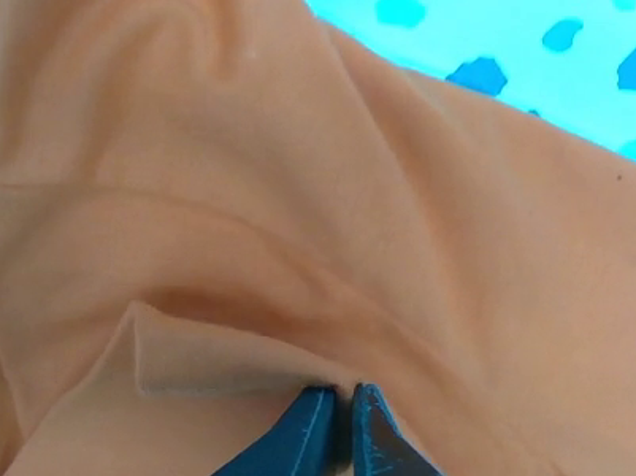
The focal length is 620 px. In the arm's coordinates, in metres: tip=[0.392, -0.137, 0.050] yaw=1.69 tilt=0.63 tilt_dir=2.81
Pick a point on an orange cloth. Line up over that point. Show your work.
Orange cloth: pixel (162, 207)
Spot straight below the gripper: (339, 385)
Offset right in the image ≈ -0.037 m
Offset up in the image ≈ 0.042 m
Image right, in the arm's axes = (cos(yaw), sin(yaw)) = (cos(1.69), sin(1.69)) = (-0.119, 0.993)
Image up, in the arm's axes = (-sin(yaw), cos(yaw)) = (-0.993, -0.119)
Move = offset right × image right + offset up × image up = -0.037 × (-0.119, 0.993) + 0.042 × (-0.993, -0.119) = (-0.037, -0.042) m
Target = tip + move = (0.392, -0.137) + (-0.037, -0.042) = (0.355, -0.179) m
Distance to move = √((-0.037)² + (-0.042)²) = 0.056 m
Lined up to begin with (within 0.02 m)? 0.056 ≥ 0.02, so no
